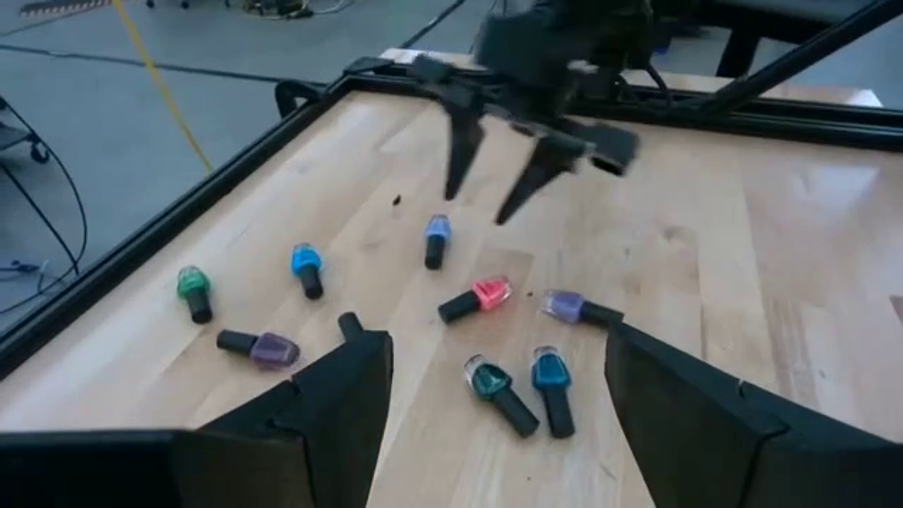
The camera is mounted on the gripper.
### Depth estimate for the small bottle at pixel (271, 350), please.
About 32.8 centimeters.

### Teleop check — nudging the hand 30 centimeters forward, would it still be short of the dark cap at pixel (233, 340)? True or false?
False.

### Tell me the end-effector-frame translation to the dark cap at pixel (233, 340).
Left: 17.5 centimeters, then down: 11.6 centimeters, then forward: 19.8 centimeters.

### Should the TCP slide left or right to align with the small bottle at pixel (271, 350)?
Left.

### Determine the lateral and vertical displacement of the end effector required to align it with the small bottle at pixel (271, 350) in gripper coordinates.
Left: 14.3 centimeters, then down: 11.9 centimeters.

